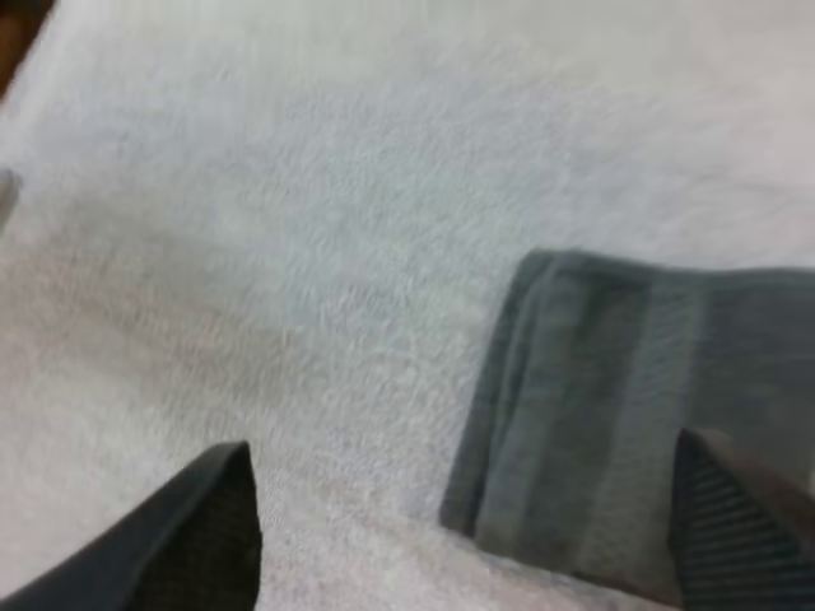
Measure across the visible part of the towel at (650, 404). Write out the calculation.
Actual size ≈ 15.0 cm
Endpoints: (599, 583), (689, 269)
Size in pixels = sqrt((689 - 599)^2 + (583 - 269)^2) = 327 px
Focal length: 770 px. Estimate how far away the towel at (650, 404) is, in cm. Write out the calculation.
Distance = focal length * actual size / size in pixels = 770 * 15.0 / 327 = 35.3 cm
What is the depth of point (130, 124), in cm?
55.7
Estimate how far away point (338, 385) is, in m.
0.42
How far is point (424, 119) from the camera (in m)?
0.46
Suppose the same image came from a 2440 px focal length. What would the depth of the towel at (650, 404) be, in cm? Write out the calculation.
Distance = focal length * actual size / size in pixels = 2440 * 15.0 / 327 = 111.9 cm
